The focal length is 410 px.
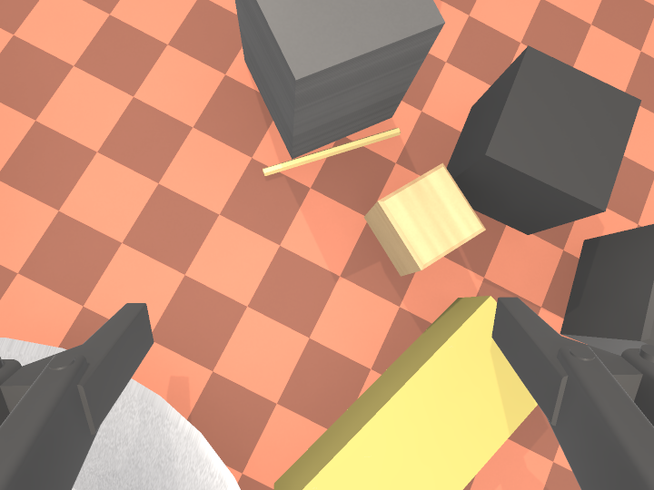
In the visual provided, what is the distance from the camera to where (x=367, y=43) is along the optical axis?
0.338ft

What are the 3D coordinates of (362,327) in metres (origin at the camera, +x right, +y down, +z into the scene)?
(0.013, 0.029, 0.145)

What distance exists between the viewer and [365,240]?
0.150m

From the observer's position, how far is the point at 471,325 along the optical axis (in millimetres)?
124

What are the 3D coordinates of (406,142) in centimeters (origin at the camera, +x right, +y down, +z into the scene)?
(3.0, -3.9, 15.8)

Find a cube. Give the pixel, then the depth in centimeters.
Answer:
(542, 144), 12.0 centimeters

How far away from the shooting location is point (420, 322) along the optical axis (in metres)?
0.148

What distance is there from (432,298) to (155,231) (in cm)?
10.1

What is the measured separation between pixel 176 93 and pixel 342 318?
0.334 feet

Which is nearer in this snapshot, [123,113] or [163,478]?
[163,478]

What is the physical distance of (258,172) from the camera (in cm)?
15.0

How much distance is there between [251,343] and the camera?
0.462ft

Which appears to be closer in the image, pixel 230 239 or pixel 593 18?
pixel 230 239

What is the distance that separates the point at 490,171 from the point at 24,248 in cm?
15.2

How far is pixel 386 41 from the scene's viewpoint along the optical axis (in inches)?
4.08

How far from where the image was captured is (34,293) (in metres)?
0.136

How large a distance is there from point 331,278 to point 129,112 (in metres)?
0.094

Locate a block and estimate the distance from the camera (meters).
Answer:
(423, 220), 0.127 meters
